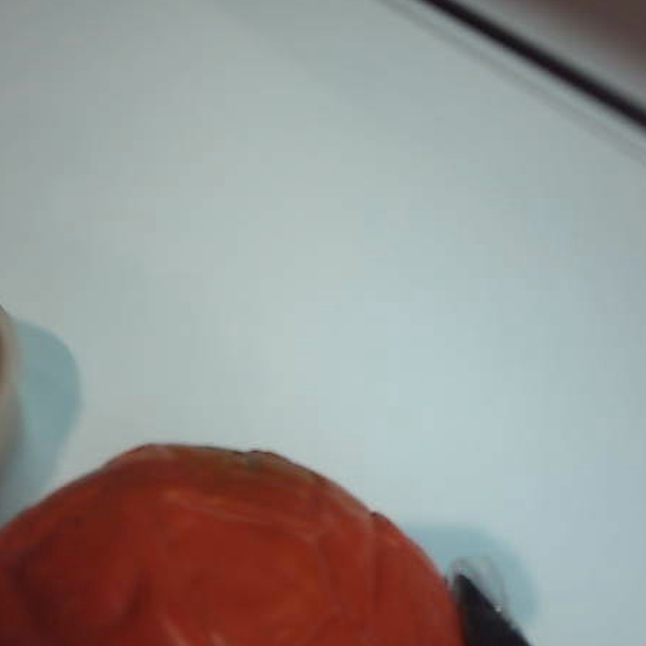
How far does the fruit near (187, 570) sit from the gripper fingertips (centimeters)? A rough figure will do. Number only.
Answer: 3
